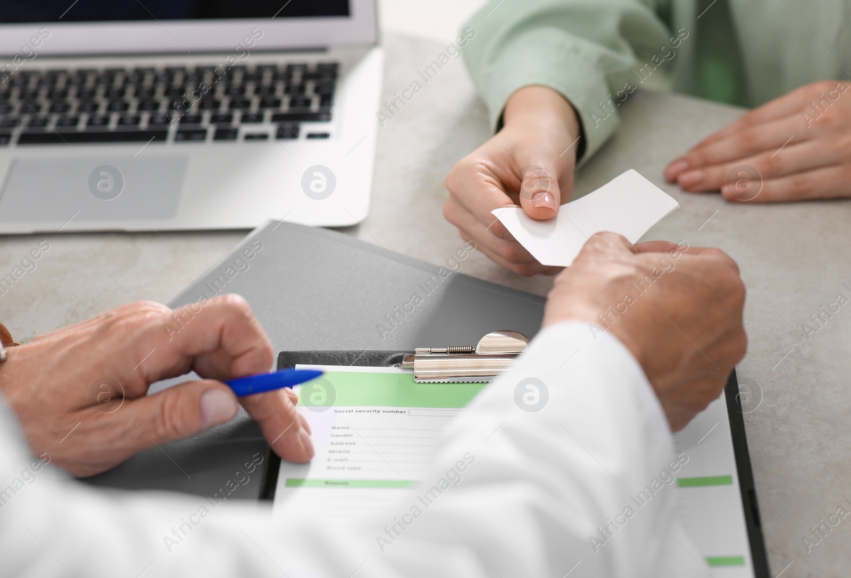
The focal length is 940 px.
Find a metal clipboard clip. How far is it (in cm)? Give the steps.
Position in the image: (466, 359)
Edges: (400, 366), (527, 344)
Size in pixels = sqrt((527 - 400)^2 + (366 - 344)^2) = 129 px
Actual size ≈ 6.7 cm
Distance = focal length * actual size / size in pixels = 940 * 6.7 / 129 = 48.8 cm
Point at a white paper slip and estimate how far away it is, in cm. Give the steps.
Position in the image: (590, 218)
Edges: (515, 238), (672, 197)
Size in pixels = sqrt((672 - 515)^2 + (238 - 197)^2) = 162 px
Actual size ≈ 9.0 cm
Distance = focal length * actual size / size in pixels = 940 * 9.0 / 162 = 52.2 cm
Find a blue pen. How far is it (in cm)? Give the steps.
Position in the image: (270, 381)
Edges: (228, 386), (322, 372)
Size in pixels = sqrt((322 - 228)^2 + (386 - 372)^2) = 95 px
Actual size ≈ 4.5 cm
Distance = focal length * actual size / size in pixels = 940 * 4.5 / 95 = 44.5 cm
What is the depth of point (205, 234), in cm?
60.6
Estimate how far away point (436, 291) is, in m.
0.544
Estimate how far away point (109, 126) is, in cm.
65.9
